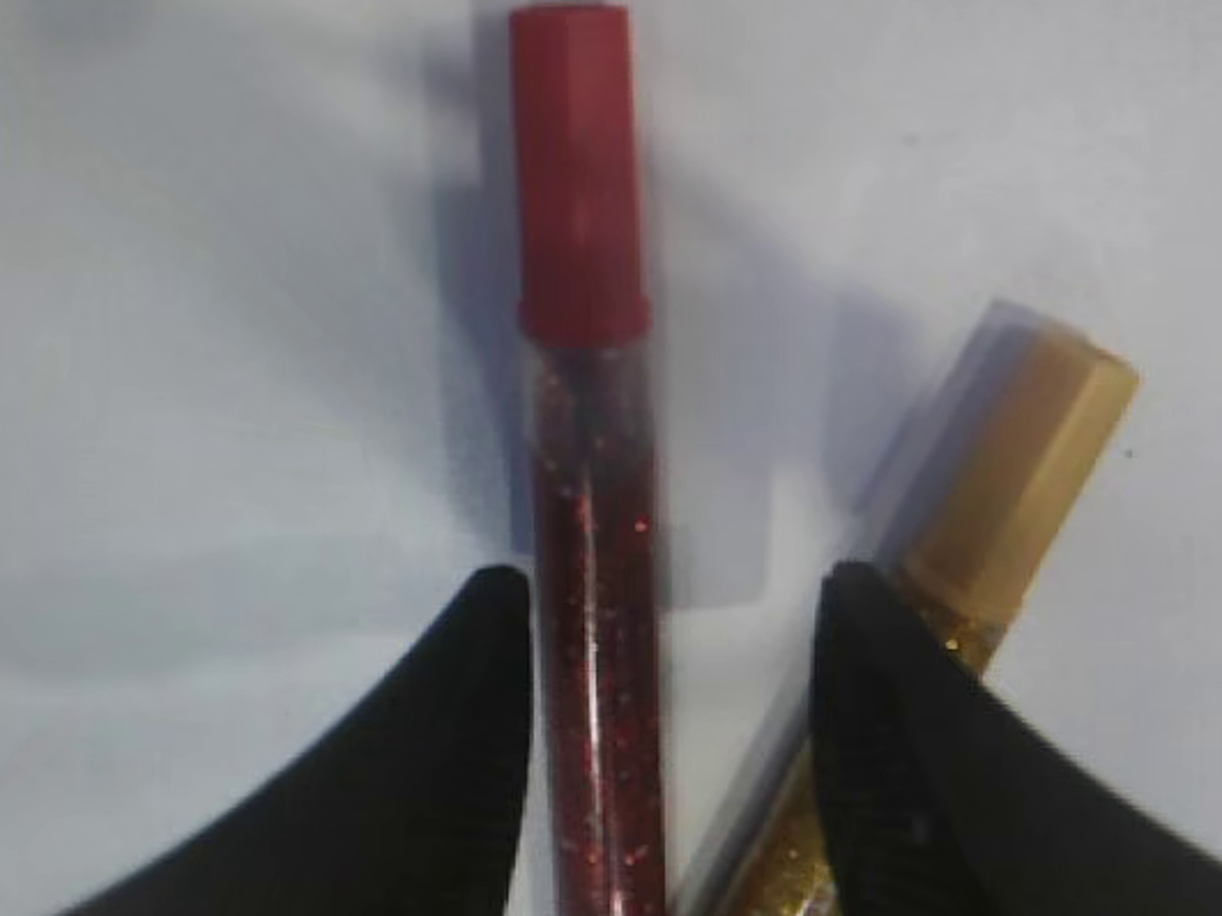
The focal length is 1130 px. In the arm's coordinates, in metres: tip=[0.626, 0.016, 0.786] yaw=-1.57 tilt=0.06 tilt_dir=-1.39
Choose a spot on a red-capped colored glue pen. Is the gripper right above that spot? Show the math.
Red-capped colored glue pen: pixel (585, 304)
Going straight down, the gripper lands at: (672, 620)
Gap right in the image ≈ -0.010 m
Gap up in the image ≈ 0.039 m
Image right, in the arm's axes = (cos(yaw), sin(yaw)) = (cos(-1.57), sin(-1.57)) = (0.001, -1.000)
Image up, in the arm's axes = (-sin(yaw), cos(yaw)) = (1.000, 0.001)
Move = gap right × image right + gap up × image up = -0.010 × (0.001, -1.000) + 0.039 × (1.000, 0.001) = (0.039, 0.010) m
New position = tip + move = (0.626, 0.016) + (0.039, 0.010) = (0.665, 0.026) m
Distance to move = √(0.039² + 0.010²) = 0.040 m
Lined up (within 0.02 m)? 0.040 ≥ 0.02, so no
